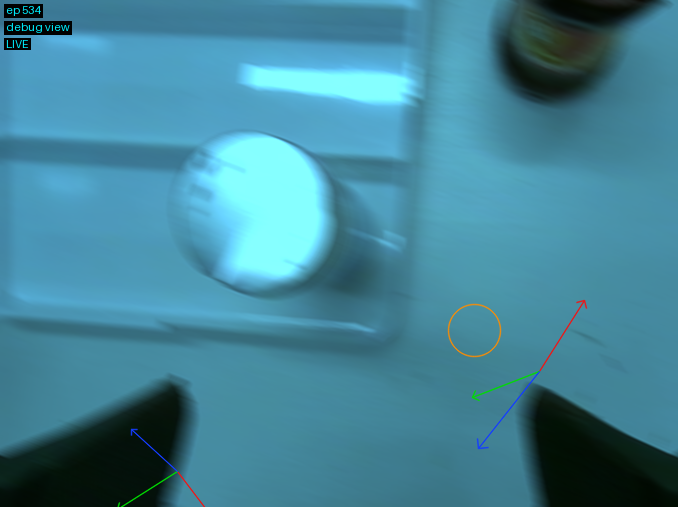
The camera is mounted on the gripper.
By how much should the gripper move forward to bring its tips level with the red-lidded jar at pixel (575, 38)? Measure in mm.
Around 176 millimetres to go.
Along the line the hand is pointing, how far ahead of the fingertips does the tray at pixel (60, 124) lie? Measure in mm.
I'd say 249 millimetres.
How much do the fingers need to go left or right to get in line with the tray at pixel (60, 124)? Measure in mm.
Roughly 199 millimetres left.
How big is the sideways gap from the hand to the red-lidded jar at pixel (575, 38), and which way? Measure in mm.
Something like 91 millimetres right.
